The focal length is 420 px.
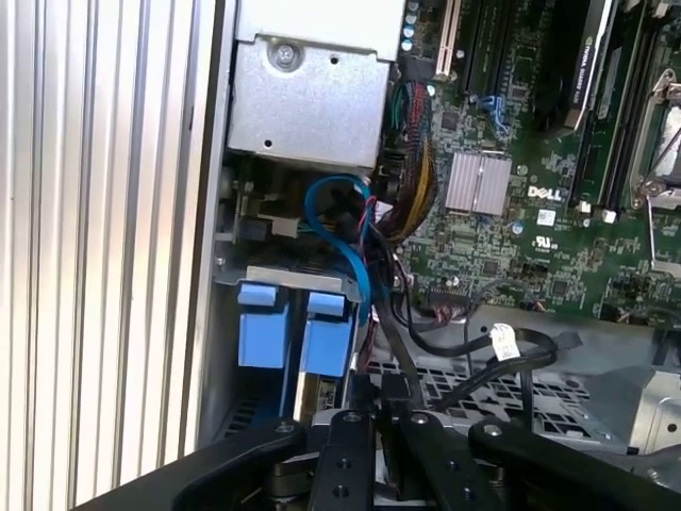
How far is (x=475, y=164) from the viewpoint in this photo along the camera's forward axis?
1.008 ft

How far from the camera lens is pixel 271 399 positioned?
11.89 inches

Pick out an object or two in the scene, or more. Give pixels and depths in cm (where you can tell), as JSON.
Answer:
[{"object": "power supply", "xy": [310, 95], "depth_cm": 17.2}, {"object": "blue cable", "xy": [352, 260]}]

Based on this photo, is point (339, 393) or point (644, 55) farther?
point (644, 55)

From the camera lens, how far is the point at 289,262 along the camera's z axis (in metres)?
0.216

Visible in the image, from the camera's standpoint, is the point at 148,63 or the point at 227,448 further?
the point at 148,63

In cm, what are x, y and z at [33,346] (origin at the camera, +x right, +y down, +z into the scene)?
(-27.1, 7.5, 36.5)

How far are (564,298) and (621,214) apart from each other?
77mm

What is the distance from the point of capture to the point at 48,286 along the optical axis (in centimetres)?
35.7

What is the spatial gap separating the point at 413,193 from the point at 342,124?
83 mm

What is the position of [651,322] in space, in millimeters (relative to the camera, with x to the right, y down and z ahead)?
(249, 49, 334)

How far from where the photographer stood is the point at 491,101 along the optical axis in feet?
0.975

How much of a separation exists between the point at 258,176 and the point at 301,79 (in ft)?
0.193

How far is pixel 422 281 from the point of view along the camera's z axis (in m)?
0.331

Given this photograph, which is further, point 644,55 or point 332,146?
point 644,55

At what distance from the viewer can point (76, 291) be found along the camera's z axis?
35.8cm

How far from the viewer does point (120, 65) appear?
330 millimetres

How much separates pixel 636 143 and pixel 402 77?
0.194 m
